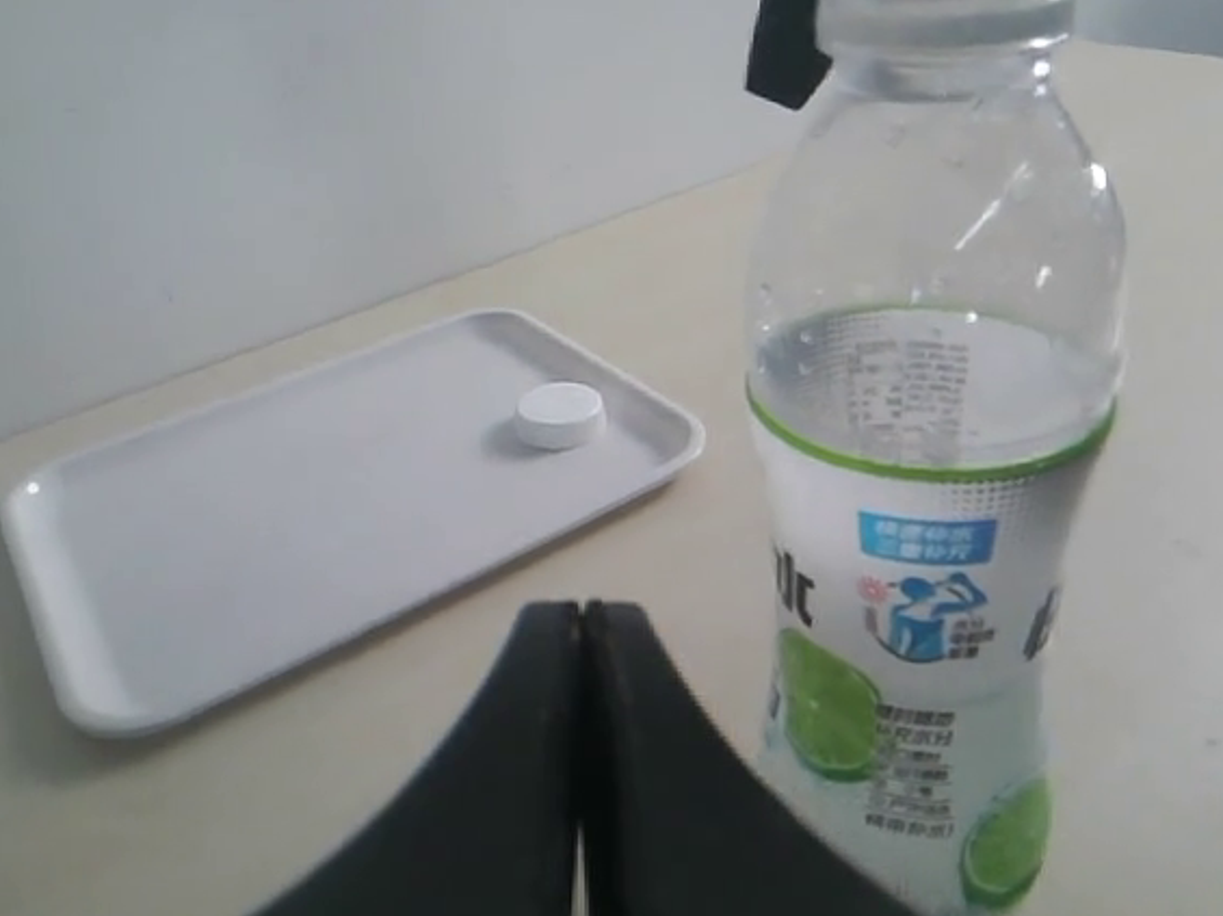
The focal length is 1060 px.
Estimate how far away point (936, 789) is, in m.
0.227
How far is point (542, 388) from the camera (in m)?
0.484
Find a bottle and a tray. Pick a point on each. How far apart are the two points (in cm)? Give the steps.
Bottle: pixel (938, 282), depth ≈ 17.6 cm
Tray: pixel (202, 553), depth ≈ 42.3 cm
Difference in the image plane ≈ 22.3 cm
Depth difference = 42.3 - 17.6 = 24.7 cm
Straight-line distance = √(difference in the image plane² + depth difference²) = √(22.3² + 24.7²) = 33.3 cm
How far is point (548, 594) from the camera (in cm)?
38.0
